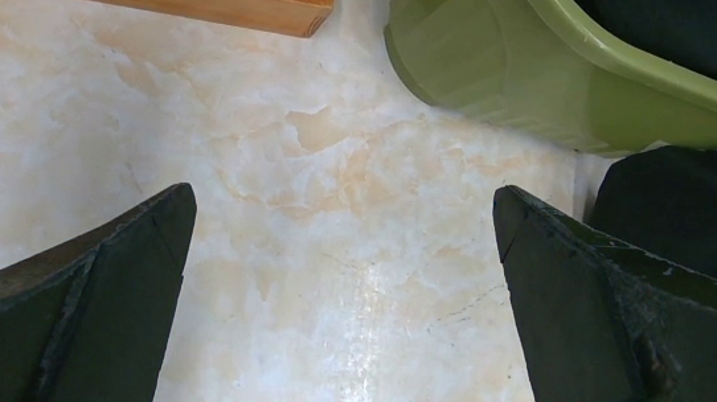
left or right to line up w/ the olive-green container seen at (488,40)?
Right, I think.
What distance along the pointing axis separates the jaws from the olive-green container in centimetres?
Still 12.2 cm.
